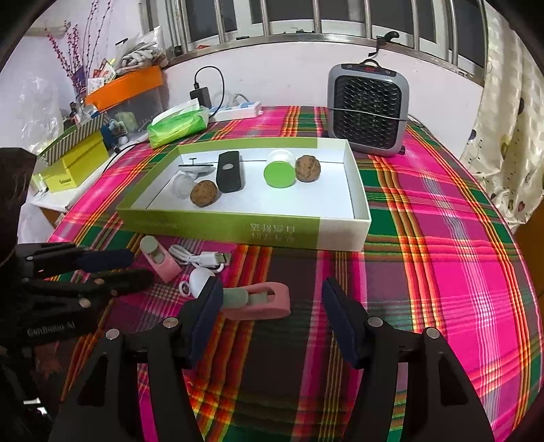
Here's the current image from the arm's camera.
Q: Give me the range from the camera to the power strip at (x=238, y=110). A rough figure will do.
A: 0.43m.
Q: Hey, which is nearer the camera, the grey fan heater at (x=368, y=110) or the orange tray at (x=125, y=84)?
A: The grey fan heater.
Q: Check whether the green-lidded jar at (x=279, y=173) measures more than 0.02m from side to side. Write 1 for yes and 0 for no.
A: 1
